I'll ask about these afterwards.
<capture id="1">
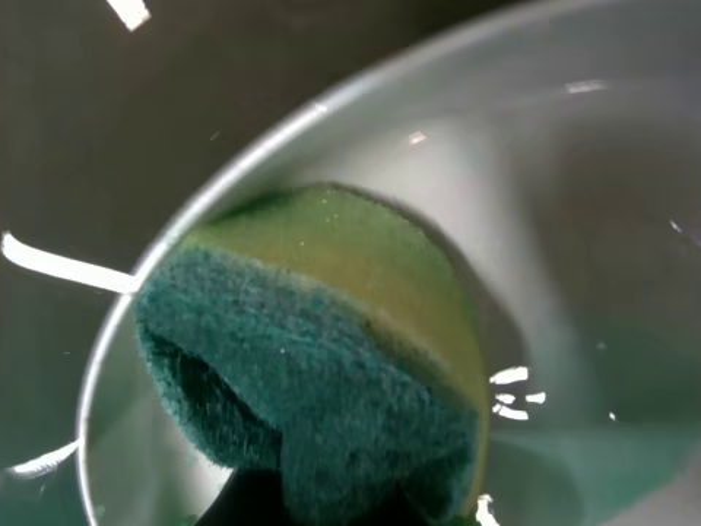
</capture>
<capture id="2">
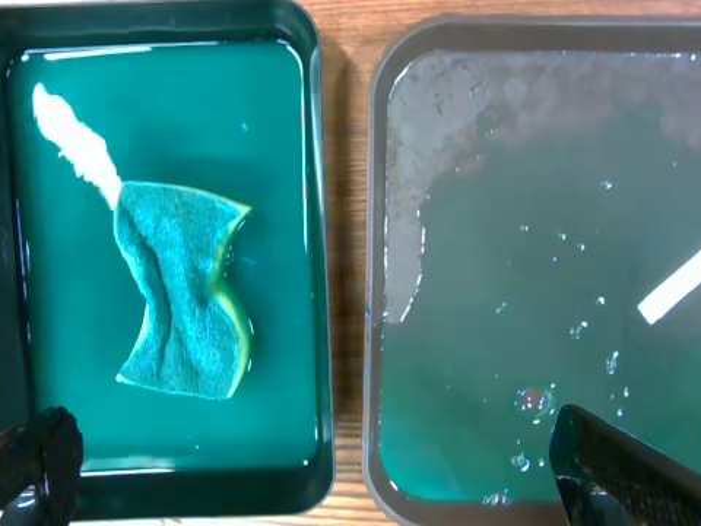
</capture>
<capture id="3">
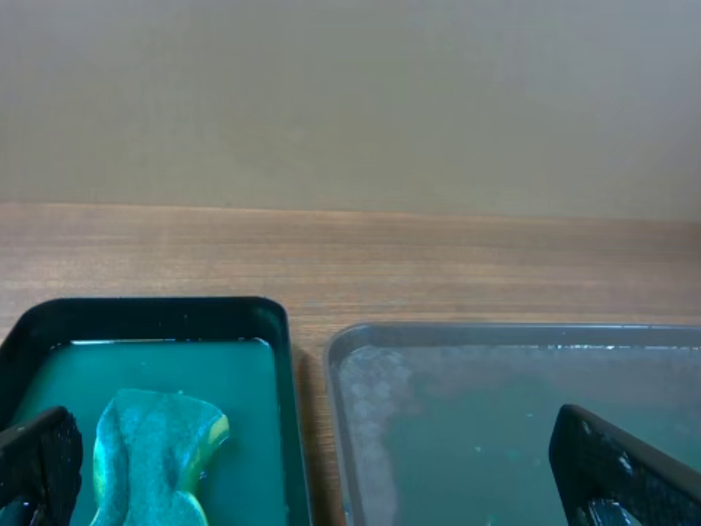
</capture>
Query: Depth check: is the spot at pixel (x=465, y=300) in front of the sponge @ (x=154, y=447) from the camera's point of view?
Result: No.
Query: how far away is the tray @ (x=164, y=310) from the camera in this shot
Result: 0.35 metres.
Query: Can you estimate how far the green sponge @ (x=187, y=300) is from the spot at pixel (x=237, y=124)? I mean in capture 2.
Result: 0.10 metres.
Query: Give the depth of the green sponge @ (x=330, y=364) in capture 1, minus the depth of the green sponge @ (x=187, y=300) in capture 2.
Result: -0.18 metres.
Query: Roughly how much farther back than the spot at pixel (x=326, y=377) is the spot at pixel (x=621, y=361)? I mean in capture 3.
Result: 0.07 metres.
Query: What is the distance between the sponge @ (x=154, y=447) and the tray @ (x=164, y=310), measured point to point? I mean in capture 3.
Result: 0.12 metres.
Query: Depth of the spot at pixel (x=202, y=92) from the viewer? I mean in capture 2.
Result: 0.26 metres.
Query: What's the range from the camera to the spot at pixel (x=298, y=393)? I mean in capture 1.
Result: 0.07 metres.
